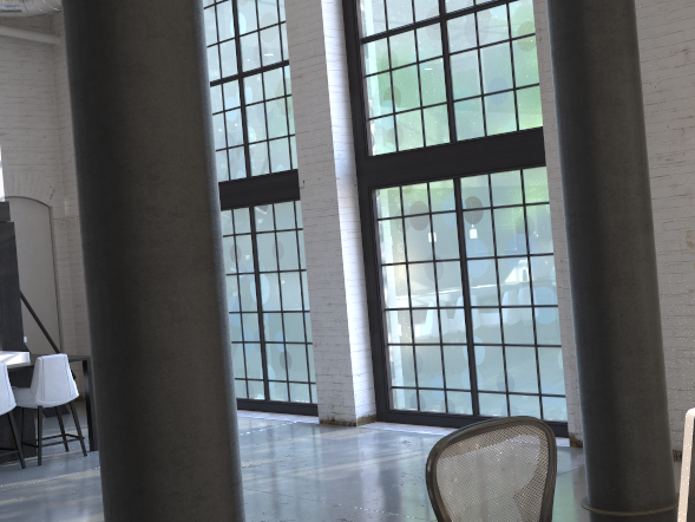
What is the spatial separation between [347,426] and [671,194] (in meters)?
4.08

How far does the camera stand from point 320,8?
983 cm

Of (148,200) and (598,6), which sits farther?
(598,6)

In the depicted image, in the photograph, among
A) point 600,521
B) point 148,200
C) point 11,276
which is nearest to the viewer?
point 148,200

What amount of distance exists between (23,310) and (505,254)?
283 inches

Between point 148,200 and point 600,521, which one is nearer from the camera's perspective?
point 148,200

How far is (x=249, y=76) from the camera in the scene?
11244mm

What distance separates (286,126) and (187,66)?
6.88 m

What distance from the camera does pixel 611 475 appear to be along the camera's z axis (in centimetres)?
601

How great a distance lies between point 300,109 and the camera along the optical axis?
33.3 feet

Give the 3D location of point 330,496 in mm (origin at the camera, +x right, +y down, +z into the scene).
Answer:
(-106, 1592, 7160)

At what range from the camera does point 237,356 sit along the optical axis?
11768 mm

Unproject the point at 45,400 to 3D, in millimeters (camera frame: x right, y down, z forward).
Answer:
(-2632, 1223, 9512)

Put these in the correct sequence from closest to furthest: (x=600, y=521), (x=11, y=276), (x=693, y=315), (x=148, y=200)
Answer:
(x=148, y=200) < (x=600, y=521) < (x=693, y=315) < (x=11, y=276)

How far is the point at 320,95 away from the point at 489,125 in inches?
74.1

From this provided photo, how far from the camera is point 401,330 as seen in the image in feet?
32.1

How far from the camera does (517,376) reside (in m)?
8.75

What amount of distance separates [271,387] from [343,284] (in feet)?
6.64

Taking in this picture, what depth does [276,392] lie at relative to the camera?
11281 mm

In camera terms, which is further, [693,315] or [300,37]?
[300,37]

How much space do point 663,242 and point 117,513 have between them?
4.60 metres

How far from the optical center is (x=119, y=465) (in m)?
3.96

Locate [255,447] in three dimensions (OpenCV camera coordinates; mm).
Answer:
(-796, 1625, 9318)
